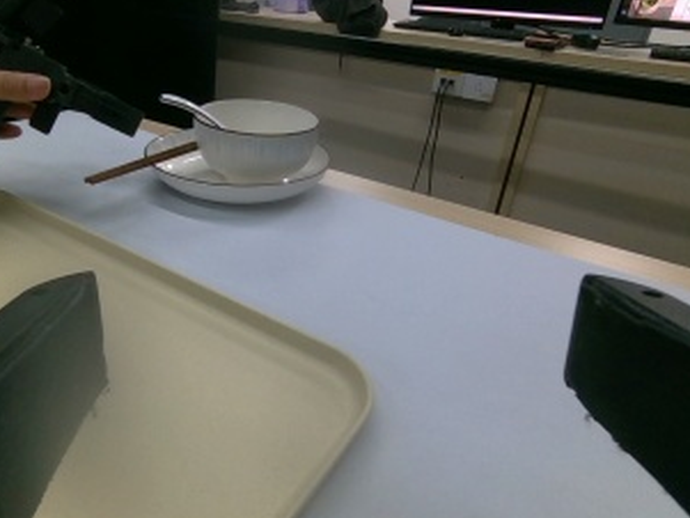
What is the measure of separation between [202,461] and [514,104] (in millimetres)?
1412

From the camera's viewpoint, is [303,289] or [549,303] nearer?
[303,289]

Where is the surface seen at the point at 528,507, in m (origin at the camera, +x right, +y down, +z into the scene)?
(0.075, 0.103, 0.215)

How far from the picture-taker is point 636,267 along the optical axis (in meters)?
0.49

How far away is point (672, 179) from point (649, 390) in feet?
4.89

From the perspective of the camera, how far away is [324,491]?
20.7 centimetres

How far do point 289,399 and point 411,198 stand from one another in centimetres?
39.5

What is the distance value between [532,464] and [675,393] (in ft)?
0.59

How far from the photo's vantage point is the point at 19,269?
0.31 m

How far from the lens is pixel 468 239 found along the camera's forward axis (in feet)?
1.44

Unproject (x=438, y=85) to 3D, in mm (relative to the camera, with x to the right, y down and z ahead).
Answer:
(262, -492, 1451)

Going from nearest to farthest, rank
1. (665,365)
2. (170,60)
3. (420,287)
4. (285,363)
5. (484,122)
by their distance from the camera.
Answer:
1. (665,365)
2. (285,363)
3. (420,287)
4. (170,60)
5. (484,122)

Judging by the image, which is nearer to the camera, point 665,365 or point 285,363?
point 665,365

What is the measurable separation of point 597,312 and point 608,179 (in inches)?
58.21

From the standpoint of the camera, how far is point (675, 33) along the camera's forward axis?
1653mm

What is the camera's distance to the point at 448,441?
24.0cm

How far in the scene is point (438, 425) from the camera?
249 millimetres

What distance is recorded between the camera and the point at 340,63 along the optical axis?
5.024ft

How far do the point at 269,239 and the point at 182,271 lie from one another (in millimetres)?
81

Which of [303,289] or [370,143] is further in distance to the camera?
[370,143]

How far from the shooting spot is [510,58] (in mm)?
1241

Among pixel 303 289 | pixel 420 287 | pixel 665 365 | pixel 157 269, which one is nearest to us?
pixel 665 365

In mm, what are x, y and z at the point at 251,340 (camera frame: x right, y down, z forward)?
(-54, 46, 279)
